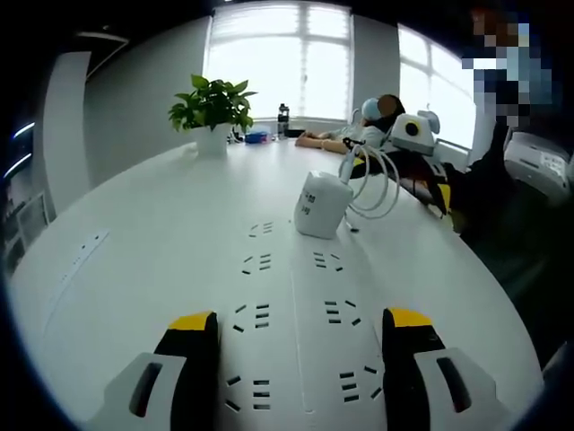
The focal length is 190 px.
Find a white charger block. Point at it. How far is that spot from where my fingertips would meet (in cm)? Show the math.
Where the fingertips would meet: pixel (291, 298), depth ≈ 12.4 cm
White charger block: pixel (326, 197), depth ≈ 14.9 cm
Forward = object depth - fingertip depth = 14.9 - 12.4 = 2.5 cm
Right of the fingertips ≈ 2.7 cm
Down from the fingertips ≈ -7.2 cm
Straight-line distance = √(forward² + right² + down²) = √(2.5² + 2.7² + (-7.2)²) = 8.1 cm
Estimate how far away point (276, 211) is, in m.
0.271
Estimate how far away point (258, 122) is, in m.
1.935
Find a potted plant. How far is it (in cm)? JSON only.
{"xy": [216, 107], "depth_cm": 56.9}
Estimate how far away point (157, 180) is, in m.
0.419
